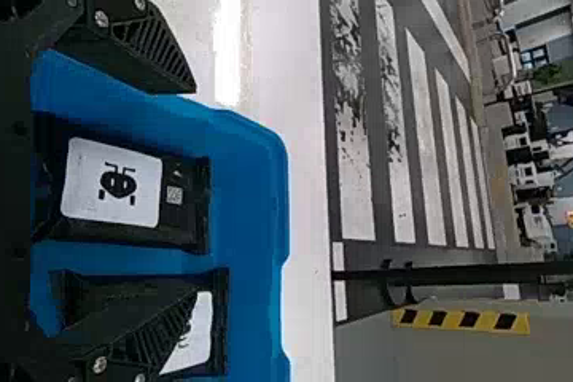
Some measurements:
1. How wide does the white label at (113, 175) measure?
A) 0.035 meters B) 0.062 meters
B)
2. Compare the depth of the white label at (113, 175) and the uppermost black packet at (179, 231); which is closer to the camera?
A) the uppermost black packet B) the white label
B)
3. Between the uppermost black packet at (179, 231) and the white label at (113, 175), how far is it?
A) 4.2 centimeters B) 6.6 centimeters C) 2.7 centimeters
B)
